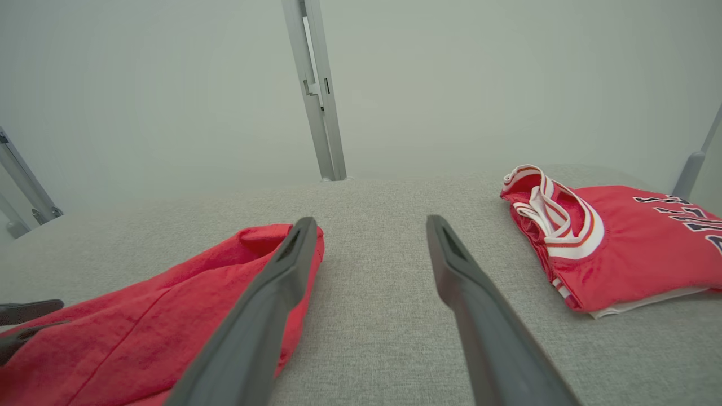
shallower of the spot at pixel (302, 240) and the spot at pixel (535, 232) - the spot at pixel (302, 240)
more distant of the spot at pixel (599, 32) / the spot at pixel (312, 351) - the spot at pixel (599, 32)
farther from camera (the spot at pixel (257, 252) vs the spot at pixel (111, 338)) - the spot at pixel (257, 252)
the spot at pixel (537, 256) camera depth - 26 centimeters
